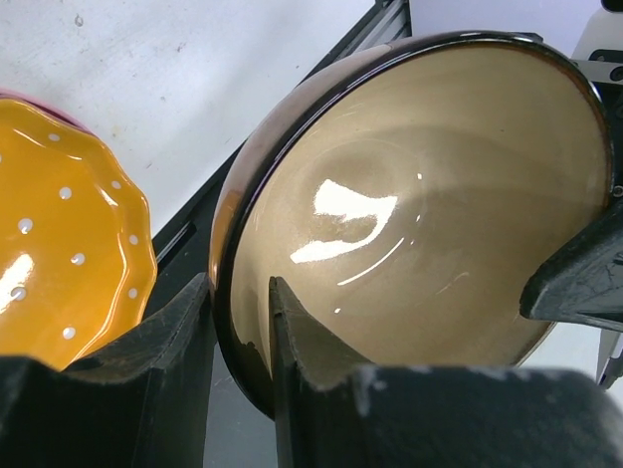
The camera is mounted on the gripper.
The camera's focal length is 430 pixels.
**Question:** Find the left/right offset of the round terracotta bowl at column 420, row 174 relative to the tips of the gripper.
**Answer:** right by 6.4 cm

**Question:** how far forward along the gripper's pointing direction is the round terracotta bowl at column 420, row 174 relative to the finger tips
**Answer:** 3.5 cm

